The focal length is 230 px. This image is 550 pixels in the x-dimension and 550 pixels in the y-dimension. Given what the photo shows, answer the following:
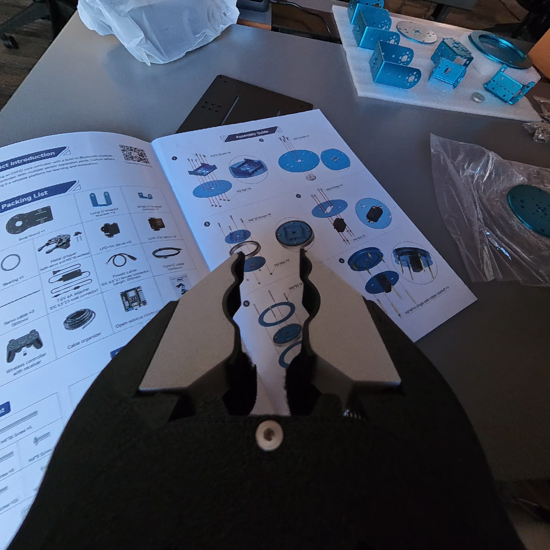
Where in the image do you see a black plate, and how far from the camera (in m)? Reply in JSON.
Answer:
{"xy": [238, 101], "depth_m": 0.285}

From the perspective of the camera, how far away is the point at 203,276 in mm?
182

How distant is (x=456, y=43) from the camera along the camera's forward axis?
0.381m

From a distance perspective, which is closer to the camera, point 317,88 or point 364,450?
point 364,450

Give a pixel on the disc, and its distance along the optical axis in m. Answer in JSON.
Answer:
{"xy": [532, 211], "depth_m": 0.280}

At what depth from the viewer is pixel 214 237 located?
0.200 m

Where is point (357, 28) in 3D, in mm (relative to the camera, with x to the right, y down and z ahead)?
(138, -415, 388)

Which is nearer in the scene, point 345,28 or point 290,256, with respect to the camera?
point 290,256

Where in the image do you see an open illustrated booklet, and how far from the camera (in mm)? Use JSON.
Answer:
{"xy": [119, 238], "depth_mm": 168}

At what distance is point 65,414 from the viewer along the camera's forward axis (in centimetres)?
12.4

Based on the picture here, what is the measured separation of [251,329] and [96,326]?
0.097 meters

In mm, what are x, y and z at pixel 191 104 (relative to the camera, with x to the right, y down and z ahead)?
(-98, -201, 271)

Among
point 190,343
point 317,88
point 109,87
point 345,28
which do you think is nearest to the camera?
point 190,343

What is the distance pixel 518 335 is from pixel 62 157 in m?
0.419

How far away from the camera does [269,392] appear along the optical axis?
15.8cm

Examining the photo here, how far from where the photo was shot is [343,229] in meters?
0.228

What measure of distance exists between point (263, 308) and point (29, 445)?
146 millimetres

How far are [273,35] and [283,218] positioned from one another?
0.357 meters

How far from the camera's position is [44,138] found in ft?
0.629

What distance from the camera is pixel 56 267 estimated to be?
15.2 cm
